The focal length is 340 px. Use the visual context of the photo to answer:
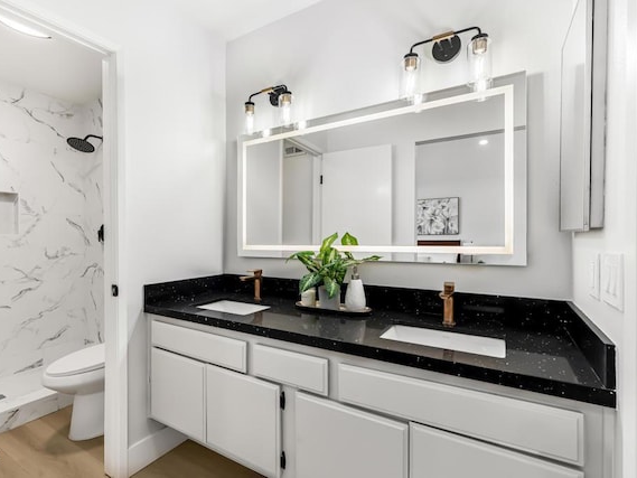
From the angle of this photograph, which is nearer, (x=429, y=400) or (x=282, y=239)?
(x=429, y=400)

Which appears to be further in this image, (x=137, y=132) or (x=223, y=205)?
(x=223, y=205)

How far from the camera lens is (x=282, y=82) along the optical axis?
2033 millimetres

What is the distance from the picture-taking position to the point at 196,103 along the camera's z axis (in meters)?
2.05

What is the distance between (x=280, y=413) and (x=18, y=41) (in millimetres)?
2599

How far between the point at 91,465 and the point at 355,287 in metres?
1.66

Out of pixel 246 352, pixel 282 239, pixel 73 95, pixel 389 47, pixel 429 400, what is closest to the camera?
pixel 429 400

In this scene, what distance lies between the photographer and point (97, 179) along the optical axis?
2.92 metres

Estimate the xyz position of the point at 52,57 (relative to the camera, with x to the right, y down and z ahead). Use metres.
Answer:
(-1.76, -1.20, 2.17)

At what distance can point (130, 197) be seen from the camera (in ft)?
5.48

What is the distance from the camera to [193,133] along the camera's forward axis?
2029 millimetres

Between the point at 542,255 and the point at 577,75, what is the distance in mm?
646

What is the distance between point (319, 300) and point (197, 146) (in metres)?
1.22

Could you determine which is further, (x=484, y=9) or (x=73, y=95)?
(x=73, y=95)

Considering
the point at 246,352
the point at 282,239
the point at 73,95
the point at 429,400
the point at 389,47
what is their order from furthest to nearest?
the point at 73,95 → the point at 282,239 → the point at 389,47 → the point at 246,352 → the point at 429,400

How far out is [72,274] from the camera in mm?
2939

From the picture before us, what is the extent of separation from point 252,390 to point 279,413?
0.49ft

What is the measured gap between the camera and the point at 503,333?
1.30 meters

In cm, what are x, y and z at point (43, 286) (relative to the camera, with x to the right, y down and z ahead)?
(-232, 40, 276)

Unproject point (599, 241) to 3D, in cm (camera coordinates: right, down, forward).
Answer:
(77, 1, 95)

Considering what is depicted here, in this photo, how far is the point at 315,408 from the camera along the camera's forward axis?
122 centimetres

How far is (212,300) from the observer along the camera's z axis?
6.24 feet

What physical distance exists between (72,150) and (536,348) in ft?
11.9
